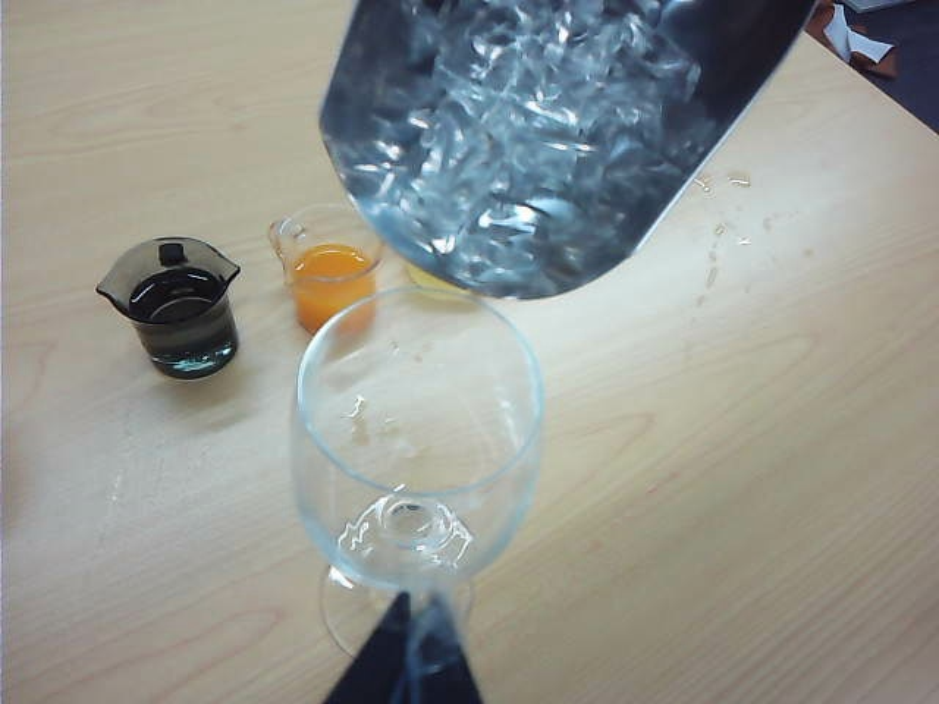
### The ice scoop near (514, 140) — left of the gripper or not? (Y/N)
N.

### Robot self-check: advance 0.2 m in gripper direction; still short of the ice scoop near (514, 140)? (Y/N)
N.

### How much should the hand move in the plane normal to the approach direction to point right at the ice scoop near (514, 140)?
Right: 0.017 m, up: 0.043 m.

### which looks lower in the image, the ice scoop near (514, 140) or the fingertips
The fingertips.

